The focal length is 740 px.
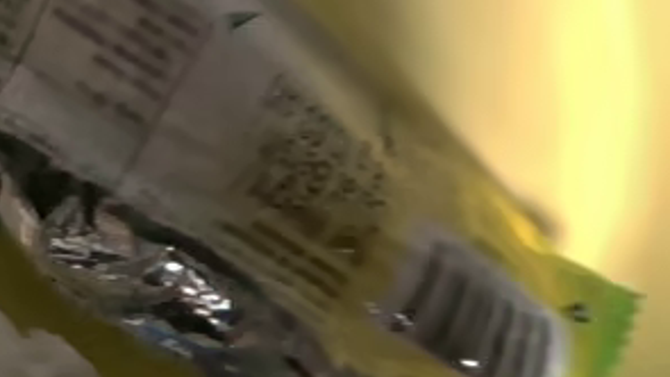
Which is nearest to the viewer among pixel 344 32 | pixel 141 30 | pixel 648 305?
pixel 141 30

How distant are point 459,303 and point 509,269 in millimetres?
12

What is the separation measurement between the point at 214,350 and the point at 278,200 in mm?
20

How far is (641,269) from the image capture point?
150 millimetres

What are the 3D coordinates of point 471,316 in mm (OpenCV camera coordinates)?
(18, 17, 101)

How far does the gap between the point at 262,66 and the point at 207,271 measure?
0.03 m

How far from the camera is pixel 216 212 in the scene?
0.287 feet

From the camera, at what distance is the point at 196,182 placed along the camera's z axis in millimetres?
86

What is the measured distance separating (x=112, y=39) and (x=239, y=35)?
0.050 feet

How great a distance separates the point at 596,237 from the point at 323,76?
7.9cm

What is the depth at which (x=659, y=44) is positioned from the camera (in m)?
0.15

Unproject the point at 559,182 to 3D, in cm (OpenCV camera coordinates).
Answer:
(4.1, -0.1, 14.8)

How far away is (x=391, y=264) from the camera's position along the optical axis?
9.6cm

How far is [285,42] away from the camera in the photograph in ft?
0.30

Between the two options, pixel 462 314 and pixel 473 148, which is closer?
pixel 462 314

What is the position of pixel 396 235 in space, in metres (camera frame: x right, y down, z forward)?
(0.007, 0.006, 0.097)

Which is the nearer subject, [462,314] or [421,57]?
[462,314]

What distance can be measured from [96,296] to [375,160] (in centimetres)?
3.9

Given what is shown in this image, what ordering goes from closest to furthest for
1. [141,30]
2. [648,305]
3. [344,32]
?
[141,30]
[344,32]
[648,305]

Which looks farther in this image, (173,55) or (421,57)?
(421,57)

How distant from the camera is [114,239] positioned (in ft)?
0.28

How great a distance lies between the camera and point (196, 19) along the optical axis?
8.7cm

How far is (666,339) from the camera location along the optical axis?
14.7cm
